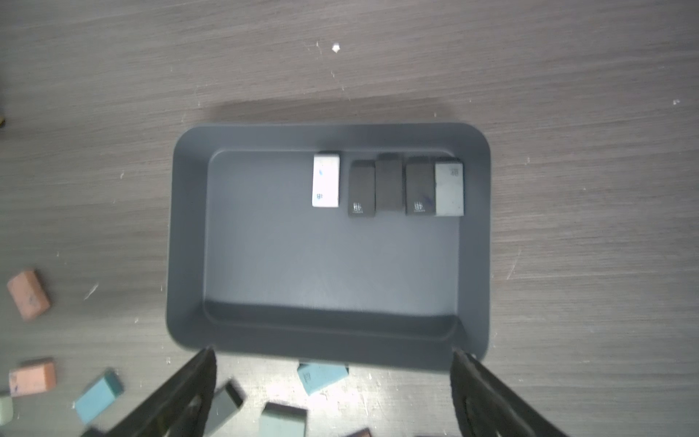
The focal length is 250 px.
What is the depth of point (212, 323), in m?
0.244
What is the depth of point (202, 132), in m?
0.223
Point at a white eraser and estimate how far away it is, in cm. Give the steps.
Location: (325, 180)
Edges: (312, 180), (339, 180)
Apparent span = 339 − 312 = 27 px
True span ≈ 2.6 cm
Depth = focal length × true span ÷ apparent span = 250 × 2.6 ÷ 27 = 24.1 cm
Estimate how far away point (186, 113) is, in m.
0.266
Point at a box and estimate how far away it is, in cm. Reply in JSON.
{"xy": [321, 262], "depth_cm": 24.2}
